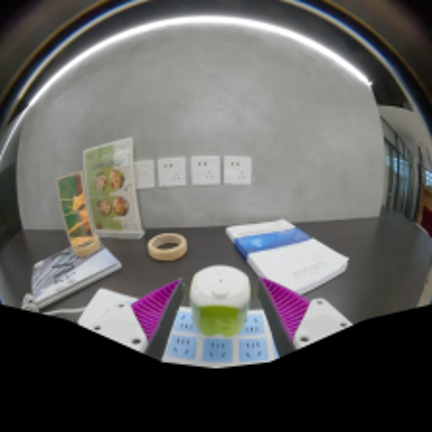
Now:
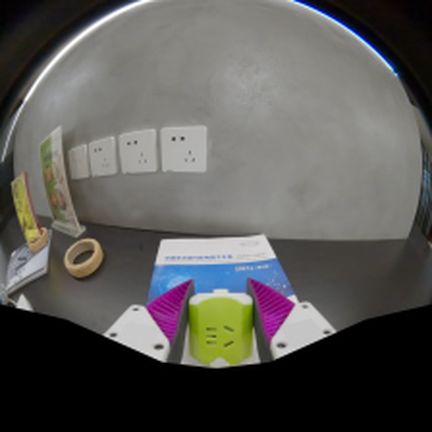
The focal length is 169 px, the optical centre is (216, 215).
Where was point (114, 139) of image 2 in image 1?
[185, 159]
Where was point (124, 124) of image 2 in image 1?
[194, 149]
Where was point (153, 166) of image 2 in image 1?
[217, 180]
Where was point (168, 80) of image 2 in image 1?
[226, 123]
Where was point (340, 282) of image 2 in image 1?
[334, 236]
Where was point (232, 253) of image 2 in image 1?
[273, 228]
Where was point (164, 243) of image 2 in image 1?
[231, 229]
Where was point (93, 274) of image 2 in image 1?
[184, 256]
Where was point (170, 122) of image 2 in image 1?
[229, 152]
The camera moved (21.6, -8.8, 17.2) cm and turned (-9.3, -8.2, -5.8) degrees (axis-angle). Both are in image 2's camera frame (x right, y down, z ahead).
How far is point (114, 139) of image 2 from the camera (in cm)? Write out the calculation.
Match in image 1: (185, 159)
Lens distortion: too large to triangulate
Depth by eye ≈ 28.7 cm
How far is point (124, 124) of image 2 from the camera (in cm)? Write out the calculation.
Match in image 1: (194, 149)
Lens distortion: too large to triangulate
Depth by eye ≈ 27.3 cm
